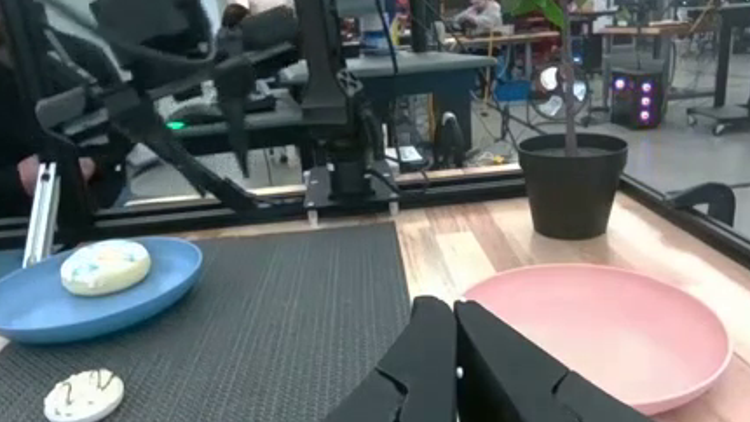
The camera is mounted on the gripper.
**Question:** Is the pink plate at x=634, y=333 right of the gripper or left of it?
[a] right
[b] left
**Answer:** a

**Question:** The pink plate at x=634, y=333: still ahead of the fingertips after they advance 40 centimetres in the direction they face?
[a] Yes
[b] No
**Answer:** b

